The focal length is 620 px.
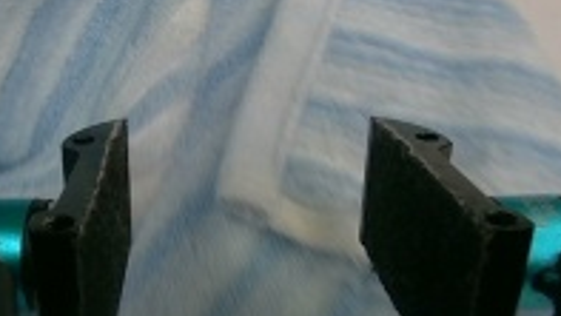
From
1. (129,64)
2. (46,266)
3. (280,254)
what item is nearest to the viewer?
(46,266)

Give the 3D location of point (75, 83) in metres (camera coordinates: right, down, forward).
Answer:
(-0.051, -0.018, 0.148)

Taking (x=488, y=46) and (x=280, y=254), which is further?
(x=488, y=46)

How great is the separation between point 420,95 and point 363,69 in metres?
0.015

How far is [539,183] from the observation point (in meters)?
0.146

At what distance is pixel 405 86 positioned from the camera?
156 millimetres

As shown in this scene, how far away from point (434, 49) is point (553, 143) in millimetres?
35

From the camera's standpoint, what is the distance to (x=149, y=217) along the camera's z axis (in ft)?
0.433

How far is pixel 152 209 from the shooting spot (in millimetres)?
133

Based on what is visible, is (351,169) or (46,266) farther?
(351,169)

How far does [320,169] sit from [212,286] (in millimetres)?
37

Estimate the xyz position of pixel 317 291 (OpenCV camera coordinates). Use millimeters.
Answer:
(7, 27, 128)

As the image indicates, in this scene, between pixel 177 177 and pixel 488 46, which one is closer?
pixel 177 177

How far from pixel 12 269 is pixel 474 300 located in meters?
0.054

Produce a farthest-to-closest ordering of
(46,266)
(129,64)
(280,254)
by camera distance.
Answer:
1. (129,64)
2. (280,254)
3. (46,266)

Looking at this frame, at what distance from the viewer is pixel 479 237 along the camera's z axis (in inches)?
2.86

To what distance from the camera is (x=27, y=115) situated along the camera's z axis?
13.7 cm

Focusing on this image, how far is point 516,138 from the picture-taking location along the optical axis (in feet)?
0.496

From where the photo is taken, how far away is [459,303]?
0.250 feet

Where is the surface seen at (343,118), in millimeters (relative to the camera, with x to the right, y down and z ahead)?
(14, -9, 150)

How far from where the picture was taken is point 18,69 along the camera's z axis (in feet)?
0.481

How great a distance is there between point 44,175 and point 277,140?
53 millimetres

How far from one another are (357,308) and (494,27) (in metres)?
0.085
